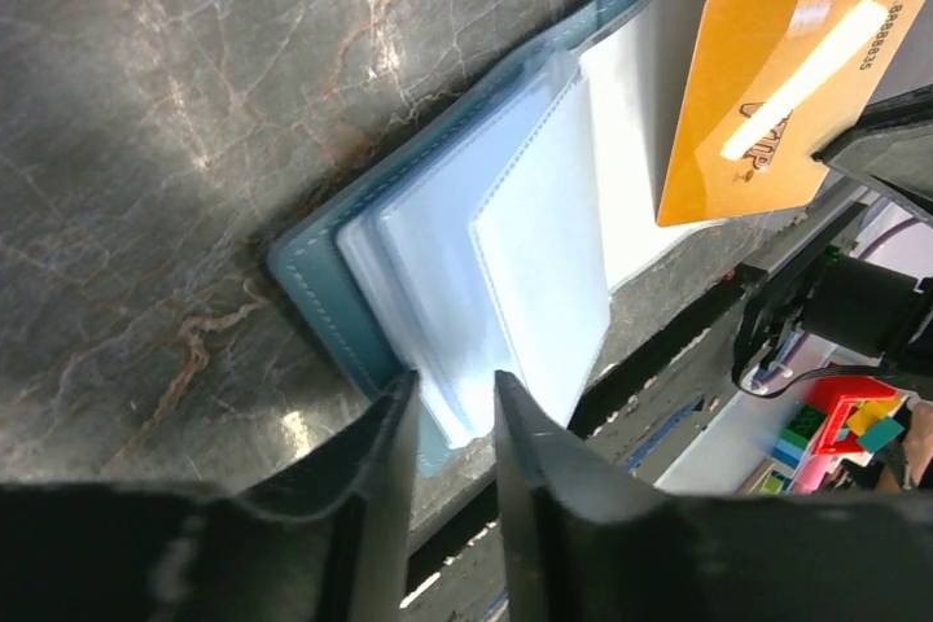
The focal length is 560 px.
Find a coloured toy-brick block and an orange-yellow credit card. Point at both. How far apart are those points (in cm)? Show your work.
Coloured toy-brick block: at (885, 430), depth ~ 74.4 cm
Orange-yellow credit card: at (793, 55), depth ~ 14.3 cm
Gap across the image ~ 53.1 cm
Depth gap = 74.4 - 14.3 = 60.1 cm
Total distance = sqrt(gap across the image**2 + depth gap**2) = sqrt(53.1**2 + 60.1**2) = 80.2 cm
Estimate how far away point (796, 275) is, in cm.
38.1
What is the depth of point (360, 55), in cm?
10.5
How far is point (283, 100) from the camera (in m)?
0.099
